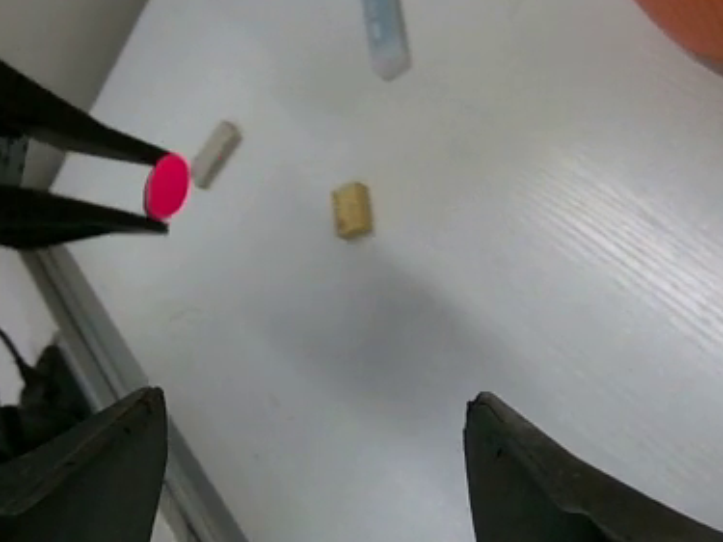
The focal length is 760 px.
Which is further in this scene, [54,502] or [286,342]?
[286,342]

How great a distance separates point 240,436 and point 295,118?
0.232 m

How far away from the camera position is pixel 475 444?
13.7 cm

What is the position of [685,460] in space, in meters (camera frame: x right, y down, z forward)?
(0.149, 0.087, 0.347)

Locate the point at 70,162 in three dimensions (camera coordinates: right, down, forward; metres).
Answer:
(-0.289, -0.107, 0.748)

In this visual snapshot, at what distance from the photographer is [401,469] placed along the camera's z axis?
44.1 cm

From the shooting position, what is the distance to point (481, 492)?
12.9 centimetres

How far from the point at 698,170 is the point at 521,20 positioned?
0.474 ft

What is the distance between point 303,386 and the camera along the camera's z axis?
1.646 feet

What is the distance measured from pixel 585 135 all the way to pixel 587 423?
0.499 ft

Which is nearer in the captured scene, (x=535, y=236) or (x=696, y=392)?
(x=696, y=392)

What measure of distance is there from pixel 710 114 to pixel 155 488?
1.101ft

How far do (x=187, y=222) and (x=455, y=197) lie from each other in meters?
0.251

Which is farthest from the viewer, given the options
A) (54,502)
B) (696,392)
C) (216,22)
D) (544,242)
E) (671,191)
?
(216,22)

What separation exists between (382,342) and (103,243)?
336mm

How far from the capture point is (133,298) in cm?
64.0

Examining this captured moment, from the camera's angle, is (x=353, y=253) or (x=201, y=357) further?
(x=201, y=357)

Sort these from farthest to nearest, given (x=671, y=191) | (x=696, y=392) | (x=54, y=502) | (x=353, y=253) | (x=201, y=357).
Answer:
(x=201, y=357), (x=353, y=253), (x=671, y=191), (x=696, y=392), (x=54, y=502)

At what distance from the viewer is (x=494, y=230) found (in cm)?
43.4

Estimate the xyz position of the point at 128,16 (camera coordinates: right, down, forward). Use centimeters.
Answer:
(-23.4, -25.4, 76.1)

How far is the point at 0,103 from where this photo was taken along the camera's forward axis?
1.013 feet

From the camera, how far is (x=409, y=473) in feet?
1.433

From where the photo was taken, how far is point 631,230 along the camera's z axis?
0.386m
